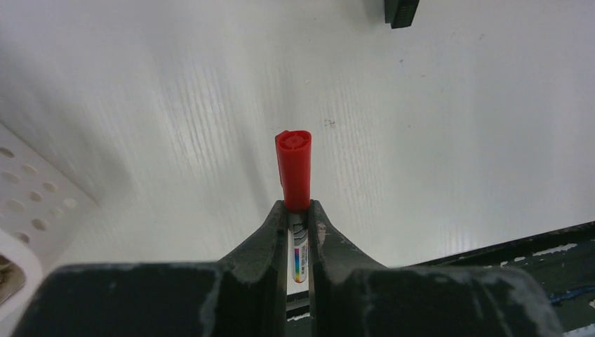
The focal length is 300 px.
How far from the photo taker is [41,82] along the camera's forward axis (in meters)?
0.191

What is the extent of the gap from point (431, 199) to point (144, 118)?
0.765ft

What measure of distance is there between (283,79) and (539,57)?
7.95 inches

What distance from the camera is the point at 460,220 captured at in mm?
270

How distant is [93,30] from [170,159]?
0.092 meters

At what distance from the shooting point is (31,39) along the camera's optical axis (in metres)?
0.184

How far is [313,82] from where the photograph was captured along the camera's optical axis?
8.47 inches

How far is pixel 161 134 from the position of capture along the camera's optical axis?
0.693 feet

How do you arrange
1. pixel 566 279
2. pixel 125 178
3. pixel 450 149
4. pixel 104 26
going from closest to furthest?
pixel 104 26 → pixel 125 178 → pixel 450 149 → pixel 566 279

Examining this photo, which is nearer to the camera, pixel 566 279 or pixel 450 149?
pixel 450 149

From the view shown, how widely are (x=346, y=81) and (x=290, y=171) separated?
0.131 m

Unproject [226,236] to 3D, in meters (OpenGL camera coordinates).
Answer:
(-0.060, -0.053, -0.242)

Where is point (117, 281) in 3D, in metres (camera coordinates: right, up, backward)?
(-0.020, -0.012, -0.033)

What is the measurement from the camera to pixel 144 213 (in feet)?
0.744

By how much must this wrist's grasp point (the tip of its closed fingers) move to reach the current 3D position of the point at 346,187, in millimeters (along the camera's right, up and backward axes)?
(37, 5, -95)

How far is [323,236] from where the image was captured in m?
0.097

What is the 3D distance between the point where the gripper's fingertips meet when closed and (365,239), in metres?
0.132

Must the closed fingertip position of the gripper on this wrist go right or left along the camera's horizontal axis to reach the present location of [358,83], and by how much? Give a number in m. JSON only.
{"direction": "right", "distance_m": 0.042}

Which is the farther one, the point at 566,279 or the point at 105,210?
the point at 566,279

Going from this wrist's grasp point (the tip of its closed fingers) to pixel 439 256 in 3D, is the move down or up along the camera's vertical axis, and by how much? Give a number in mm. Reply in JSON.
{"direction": "down", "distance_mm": 62}

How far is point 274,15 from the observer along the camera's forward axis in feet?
0.651

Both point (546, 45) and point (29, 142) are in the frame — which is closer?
point (29, 142)

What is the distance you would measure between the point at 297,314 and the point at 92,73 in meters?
0.246

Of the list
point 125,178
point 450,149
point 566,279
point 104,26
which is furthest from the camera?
point 566,279

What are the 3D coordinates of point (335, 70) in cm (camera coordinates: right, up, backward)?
(2.3, 7.0, -21.5)

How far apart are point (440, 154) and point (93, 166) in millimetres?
263

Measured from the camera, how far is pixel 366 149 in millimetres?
237
